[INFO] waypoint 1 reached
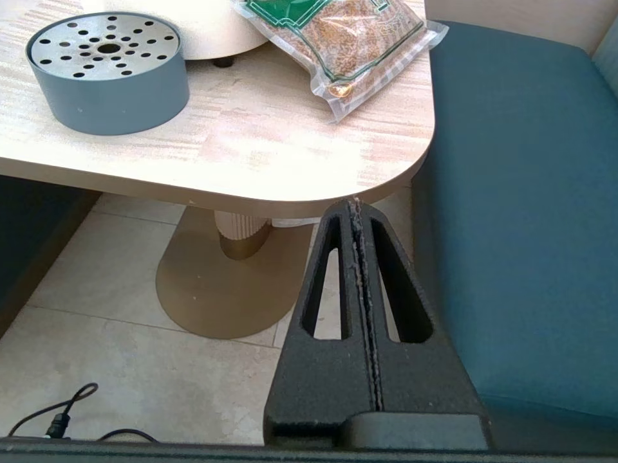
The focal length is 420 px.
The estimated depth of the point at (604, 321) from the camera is 59.7 cm.
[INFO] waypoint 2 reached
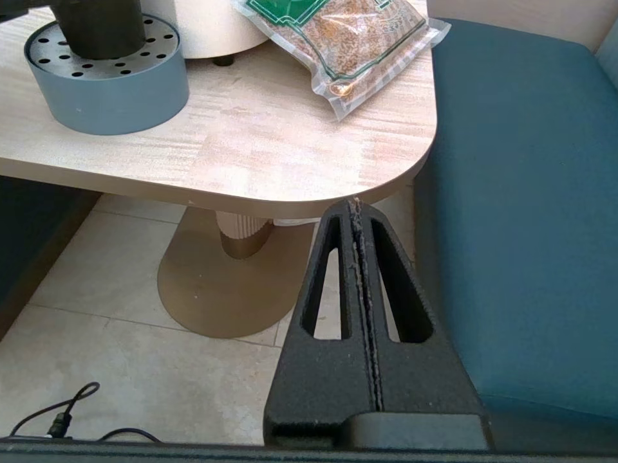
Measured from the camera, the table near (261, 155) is 35.7 cm away.
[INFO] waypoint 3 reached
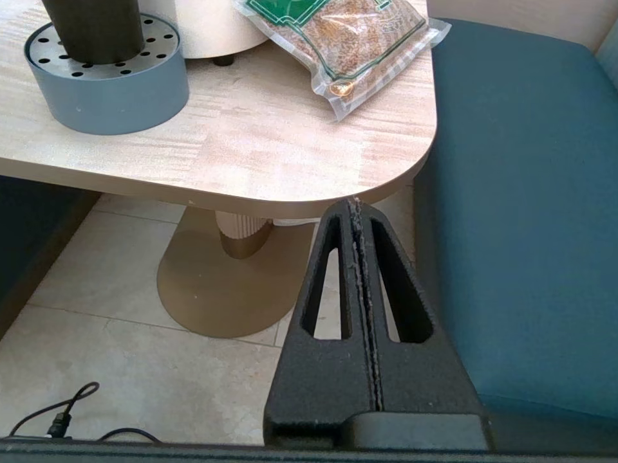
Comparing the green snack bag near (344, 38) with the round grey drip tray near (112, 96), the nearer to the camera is the round grey drip tray.
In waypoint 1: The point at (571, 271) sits 64.8 cm from the camera.
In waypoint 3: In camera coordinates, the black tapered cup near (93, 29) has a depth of 31.2 cm.
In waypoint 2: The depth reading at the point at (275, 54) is 45.4 cm.
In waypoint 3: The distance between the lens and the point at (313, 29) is 38.3 cm.
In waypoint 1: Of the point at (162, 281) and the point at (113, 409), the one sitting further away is the point at (162, 281).
